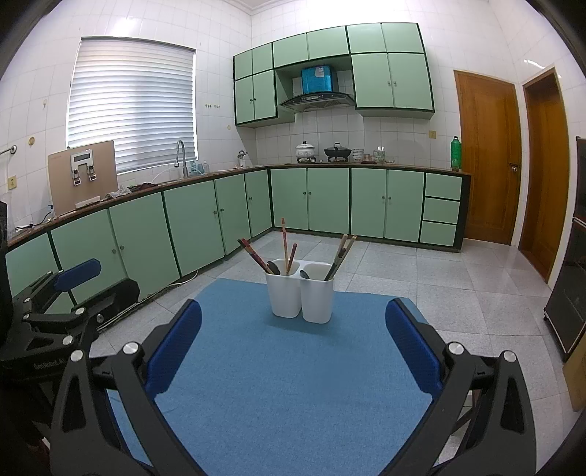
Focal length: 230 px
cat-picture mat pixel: not in the image
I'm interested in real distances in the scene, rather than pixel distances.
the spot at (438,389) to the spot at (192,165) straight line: 8 feet
